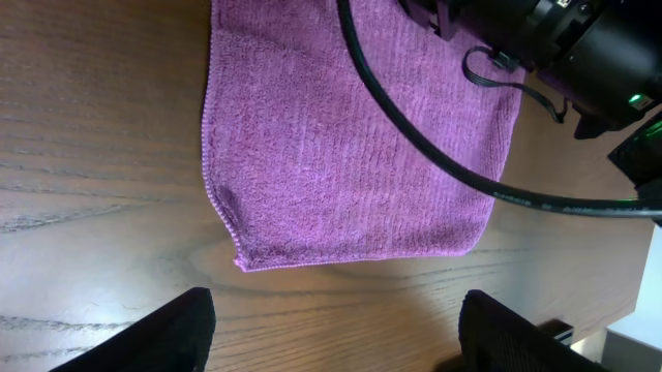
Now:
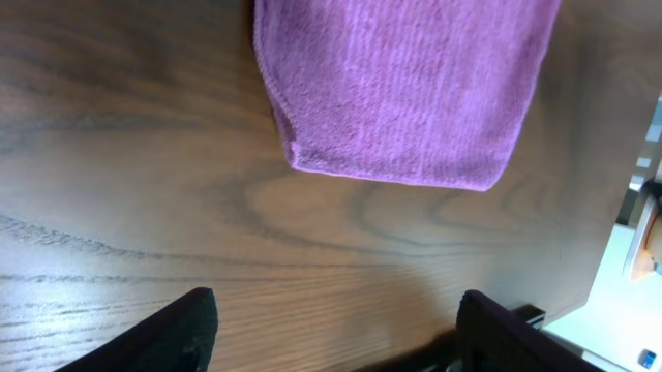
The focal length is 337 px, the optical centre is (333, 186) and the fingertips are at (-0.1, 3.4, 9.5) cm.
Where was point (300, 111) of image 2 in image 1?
[256, 215]
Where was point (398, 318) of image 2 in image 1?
[389, 351]
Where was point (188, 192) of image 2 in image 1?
[134, 265]
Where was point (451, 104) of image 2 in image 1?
[417, 179]
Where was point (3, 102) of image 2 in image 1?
out of view
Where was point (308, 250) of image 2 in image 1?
[269, 300]
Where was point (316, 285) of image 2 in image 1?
[283, 331]
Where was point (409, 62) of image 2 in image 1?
[364, 152]
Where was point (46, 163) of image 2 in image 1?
out of view
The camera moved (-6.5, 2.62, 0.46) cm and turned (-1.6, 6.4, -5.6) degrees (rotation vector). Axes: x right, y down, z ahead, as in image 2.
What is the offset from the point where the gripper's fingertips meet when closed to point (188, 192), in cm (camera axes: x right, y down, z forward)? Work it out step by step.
Same point in image 1: (134, 265)
Lens distortion: small
With the camera's turn undone = (134, 265) rotated by (1.6, -6.4, 5.6) degrees = (74, 238)
Shift in x = 74 - 188 = -114 px
Pixels from centre = 74 - 333 = -259 px
Depth = (focal length * move right - pixels from centre * move ahead) / shift = (337 * (-6.5) - (-259) * 0.46) / (-114) = (-2190.5 - (-119.14)) / (-114) = -2071.36 / (-114) = 18.2 cm
Right of the camera = (x - centre x) * depth / focal length = (188 - 333) * 18.2 / 337 = -7.8 cm
Down from the camera = (y - centre y) * depth / focal length = (192 - 186) * 18.2 / 337 = 0.3 cm
From the fingertips = (right, down, depth) - fingertips = (-7.8, 0.3, 18.2) - (-0.1, 3.4, 9.5) = (-7.7, -3.1, 8.7) cm
Would the fingertips close on that exact spot? no
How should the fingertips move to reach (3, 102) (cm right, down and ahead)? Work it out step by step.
Same point in image 1: out of view, so can't triangulate
Depth by eye ~ 12.6 cm
Right of the camera ~ -12.5 cm
Down from the camera ~ -3.2 cm
From the fingertips = (right, down, depth) - fingertips = (-12.5, -3.2, 12.6) - (-0.1, 3.4, 9.5) = (-12.4, -6.6, 3.1) cm
Would the fingertips close on that exact spot? no
